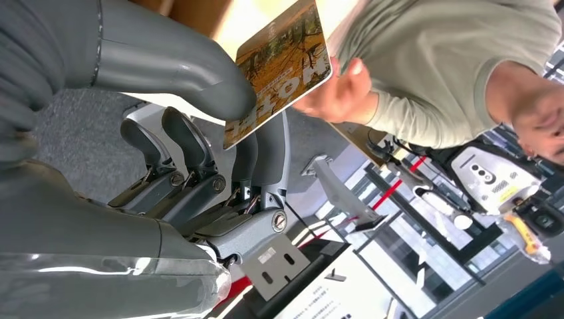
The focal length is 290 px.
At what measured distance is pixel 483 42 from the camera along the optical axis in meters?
0.757

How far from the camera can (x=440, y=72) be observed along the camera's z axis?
801mm

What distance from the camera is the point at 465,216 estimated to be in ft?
6.219

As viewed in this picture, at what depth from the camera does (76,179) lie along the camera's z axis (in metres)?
1.819

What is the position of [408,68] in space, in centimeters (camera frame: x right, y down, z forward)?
(37.3, -27.8, 83.7)

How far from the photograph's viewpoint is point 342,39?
89.3cm

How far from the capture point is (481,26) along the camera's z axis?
2.477 feet

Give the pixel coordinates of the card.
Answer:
[282, 70]

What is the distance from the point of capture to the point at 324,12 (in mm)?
494

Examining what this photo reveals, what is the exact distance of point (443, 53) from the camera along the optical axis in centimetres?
79.5
